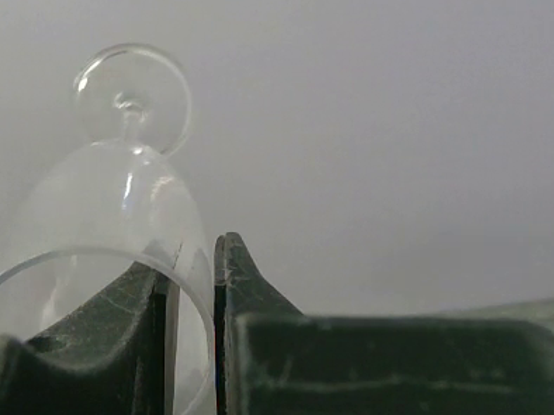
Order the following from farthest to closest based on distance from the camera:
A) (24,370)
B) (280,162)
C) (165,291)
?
(280,162) → (165,291) → (24,370)

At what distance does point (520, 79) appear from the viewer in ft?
1.827

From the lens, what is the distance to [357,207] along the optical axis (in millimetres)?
663

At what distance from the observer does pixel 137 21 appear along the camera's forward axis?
1.798ft

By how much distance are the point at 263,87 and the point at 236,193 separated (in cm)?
14.1

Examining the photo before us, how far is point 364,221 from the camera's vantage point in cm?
67.5

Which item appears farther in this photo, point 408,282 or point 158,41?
point 408,282

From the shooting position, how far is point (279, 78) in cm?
57.4

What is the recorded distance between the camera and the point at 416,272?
0.715m

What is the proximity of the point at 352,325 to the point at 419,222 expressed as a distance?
65.2 cm

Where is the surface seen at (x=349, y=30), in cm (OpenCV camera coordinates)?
(7.0, -17.3, 53.9)

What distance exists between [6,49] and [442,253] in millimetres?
559

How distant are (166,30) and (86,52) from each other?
0.094m

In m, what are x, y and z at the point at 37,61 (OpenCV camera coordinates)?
(-0.263, -0.160, 0.577)

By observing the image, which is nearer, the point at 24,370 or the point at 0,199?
the point at 24,370

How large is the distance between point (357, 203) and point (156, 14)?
310mm

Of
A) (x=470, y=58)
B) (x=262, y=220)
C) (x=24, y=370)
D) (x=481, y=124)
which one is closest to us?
(x=24, y=370)

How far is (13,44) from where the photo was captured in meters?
0.568

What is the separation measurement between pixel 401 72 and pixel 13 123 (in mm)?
441

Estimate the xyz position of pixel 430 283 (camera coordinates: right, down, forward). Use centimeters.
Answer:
(19.3, 9.5, 72.5)

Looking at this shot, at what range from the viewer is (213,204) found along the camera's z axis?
0.673 meters

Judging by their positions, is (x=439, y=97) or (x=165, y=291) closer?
(x=165, y=291)

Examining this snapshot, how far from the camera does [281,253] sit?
71.1 centimetres
